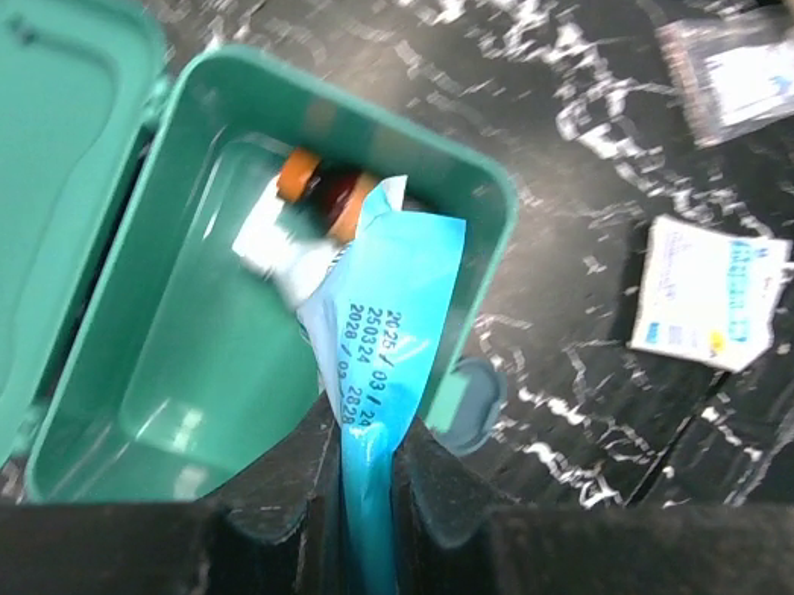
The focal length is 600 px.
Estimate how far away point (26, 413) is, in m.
0.243
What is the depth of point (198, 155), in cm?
32.2
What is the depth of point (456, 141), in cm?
38.8
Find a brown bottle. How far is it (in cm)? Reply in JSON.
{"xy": [330, 187], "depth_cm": 33.8}
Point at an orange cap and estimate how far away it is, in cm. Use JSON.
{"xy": [302, 163], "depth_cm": 33.6}
